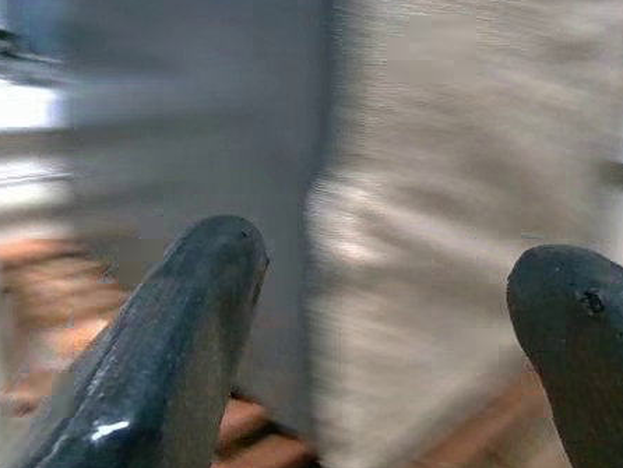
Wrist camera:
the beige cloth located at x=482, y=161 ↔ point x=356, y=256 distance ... 102 millimetres
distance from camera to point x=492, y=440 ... 425 millimetres
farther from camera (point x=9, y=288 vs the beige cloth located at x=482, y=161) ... Point x=9, y=288
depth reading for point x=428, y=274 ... 329 millimetres
